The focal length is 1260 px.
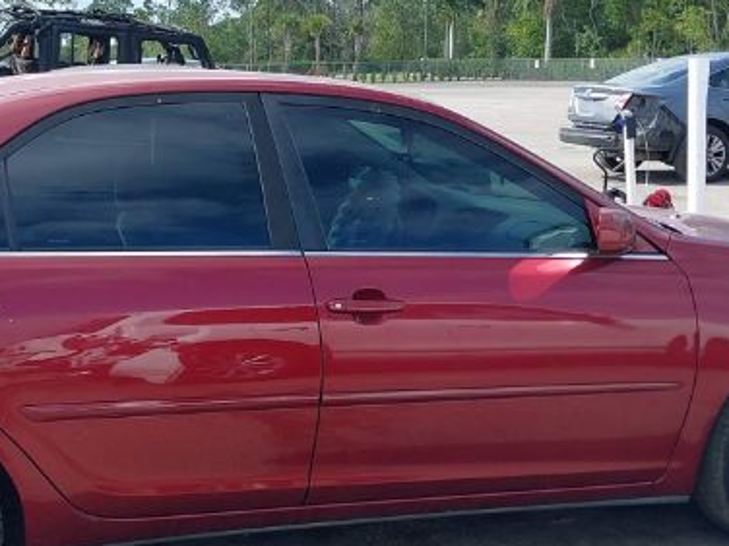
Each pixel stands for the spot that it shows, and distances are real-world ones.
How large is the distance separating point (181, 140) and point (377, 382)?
0.90 metres

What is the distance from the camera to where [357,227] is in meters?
3.76

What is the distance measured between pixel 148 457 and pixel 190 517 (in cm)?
26

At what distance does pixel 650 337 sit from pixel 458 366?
65 centimetres

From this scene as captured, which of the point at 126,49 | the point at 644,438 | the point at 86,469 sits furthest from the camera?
the point at 126,49

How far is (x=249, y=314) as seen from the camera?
3.49 m

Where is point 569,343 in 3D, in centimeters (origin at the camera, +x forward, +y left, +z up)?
(389, -61, -21)

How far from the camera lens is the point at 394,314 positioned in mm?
3656

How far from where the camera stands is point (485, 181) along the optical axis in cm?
399

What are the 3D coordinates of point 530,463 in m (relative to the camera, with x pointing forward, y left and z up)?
(3.93, -0.50, -0.58)

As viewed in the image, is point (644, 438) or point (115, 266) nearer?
point (115, 266)

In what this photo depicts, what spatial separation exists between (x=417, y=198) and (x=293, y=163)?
41 centimetres

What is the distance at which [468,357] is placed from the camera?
3761 millimetres

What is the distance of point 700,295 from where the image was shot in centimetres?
409

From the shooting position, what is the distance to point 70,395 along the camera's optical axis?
3.32 meters

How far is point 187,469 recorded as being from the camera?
3.50 metres

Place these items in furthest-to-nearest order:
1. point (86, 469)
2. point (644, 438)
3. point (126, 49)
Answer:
point (126, 49) > point (644, 438) > point (86, 469)

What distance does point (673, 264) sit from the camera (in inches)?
161

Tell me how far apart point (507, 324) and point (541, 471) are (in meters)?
0.50

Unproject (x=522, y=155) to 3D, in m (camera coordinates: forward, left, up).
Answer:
(4.04, -0.49, 0.37)

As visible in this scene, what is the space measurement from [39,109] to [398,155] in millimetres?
1099

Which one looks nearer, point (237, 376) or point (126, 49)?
point (237, 376)

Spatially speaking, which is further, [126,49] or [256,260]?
[126,49]
